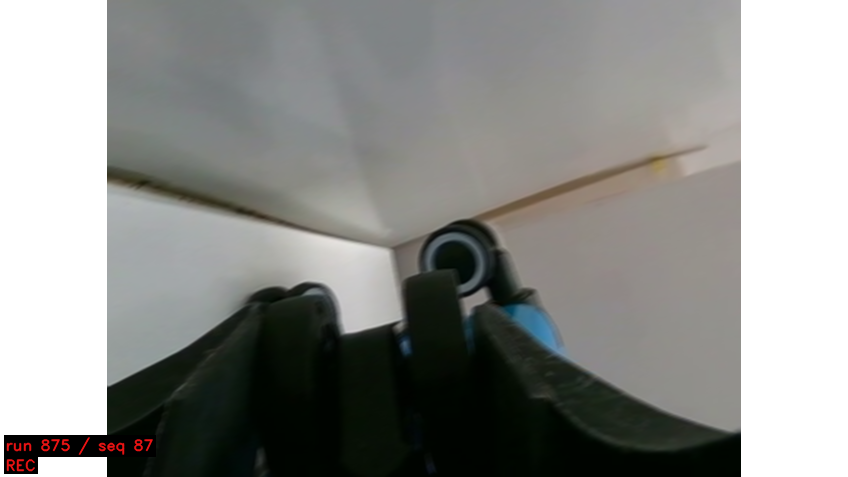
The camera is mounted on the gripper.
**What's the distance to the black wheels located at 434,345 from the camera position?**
Roughly 122 millimeters.

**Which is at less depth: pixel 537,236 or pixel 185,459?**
It's pixel 185,459.

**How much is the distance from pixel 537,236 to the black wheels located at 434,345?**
I get 670 millimeters.

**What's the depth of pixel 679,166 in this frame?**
The camera is 748 millimeters from pixel 679,166.

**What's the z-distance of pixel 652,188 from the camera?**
Around 741 millimeters.

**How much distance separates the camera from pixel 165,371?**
Estimated at 95 millimeters.

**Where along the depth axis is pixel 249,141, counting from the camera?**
345 millimeters or so.

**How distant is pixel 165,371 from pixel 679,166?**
~759 millimeters

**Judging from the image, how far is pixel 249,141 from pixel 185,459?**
Somewhere around 287 millimeters.

